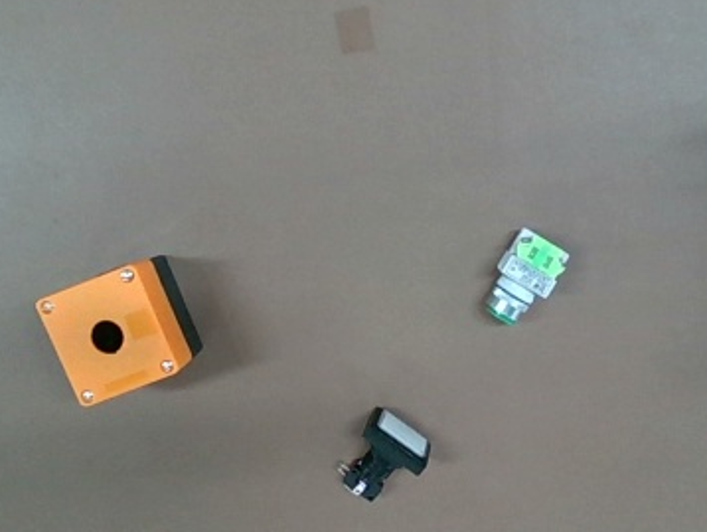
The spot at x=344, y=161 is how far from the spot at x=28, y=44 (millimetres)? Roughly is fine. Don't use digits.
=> two hundred thirty-five millimetres
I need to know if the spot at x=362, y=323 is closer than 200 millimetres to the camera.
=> no
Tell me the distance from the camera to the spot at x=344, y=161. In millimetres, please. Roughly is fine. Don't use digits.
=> five hundred forty-four millimetres
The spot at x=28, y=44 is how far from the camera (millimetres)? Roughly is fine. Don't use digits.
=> five hundred fifty millimetres
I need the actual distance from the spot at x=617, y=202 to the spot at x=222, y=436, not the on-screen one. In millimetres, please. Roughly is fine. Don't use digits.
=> three hundred thirty-seven millimetres
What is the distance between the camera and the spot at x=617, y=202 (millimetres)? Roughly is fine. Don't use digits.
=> five hundred thirty-five millimetres
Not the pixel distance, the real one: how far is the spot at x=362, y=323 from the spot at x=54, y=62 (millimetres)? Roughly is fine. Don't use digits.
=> two hundred eighty-four millimetres
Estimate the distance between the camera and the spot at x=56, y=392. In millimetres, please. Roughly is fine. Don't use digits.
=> five hundred eighty-four millimetres
